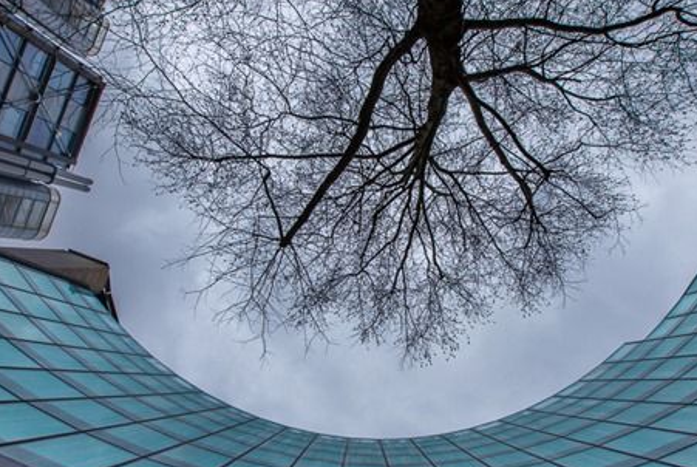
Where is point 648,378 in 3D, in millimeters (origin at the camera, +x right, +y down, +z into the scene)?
(9049, 4345, 12798)

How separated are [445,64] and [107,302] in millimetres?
21579

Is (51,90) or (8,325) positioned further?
(51,90)

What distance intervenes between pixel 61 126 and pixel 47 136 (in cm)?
127

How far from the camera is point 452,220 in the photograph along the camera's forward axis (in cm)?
1102

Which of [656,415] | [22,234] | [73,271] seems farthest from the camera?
[22,234]

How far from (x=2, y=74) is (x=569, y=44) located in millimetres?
25146

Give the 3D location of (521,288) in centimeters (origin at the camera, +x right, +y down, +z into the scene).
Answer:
(420, 133, 1067)

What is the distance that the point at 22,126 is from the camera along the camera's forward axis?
1033 inches

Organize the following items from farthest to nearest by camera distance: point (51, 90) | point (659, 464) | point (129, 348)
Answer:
point (51, 90), point (129, 348), point (659, 464)

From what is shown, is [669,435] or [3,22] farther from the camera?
[3,22]

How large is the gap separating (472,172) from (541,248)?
2416 mm

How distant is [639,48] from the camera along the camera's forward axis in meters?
7.91

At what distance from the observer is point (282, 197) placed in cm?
1058

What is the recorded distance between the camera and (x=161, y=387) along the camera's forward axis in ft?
51.3

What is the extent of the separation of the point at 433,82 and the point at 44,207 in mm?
33946

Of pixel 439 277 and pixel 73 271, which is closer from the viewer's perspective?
pixel 439 277

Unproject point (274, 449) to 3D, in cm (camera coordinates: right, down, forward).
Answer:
(-192, 581, 1227)

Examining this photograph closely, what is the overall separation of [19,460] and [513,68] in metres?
9.94

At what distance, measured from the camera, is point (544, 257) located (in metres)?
10.4

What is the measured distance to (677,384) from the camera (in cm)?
1124

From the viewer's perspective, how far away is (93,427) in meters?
9.52

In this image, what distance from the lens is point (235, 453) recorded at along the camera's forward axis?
1083cm
